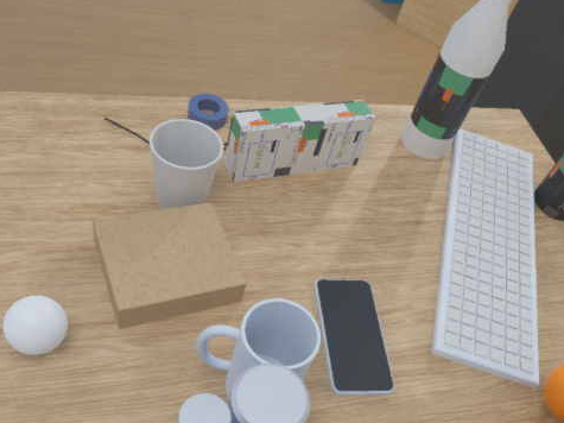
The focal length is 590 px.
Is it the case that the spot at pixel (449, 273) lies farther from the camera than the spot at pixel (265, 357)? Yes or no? yes
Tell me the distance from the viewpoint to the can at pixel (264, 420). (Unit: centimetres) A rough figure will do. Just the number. 45
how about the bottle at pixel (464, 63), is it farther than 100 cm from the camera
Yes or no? no
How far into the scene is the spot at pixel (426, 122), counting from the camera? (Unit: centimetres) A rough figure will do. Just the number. 88
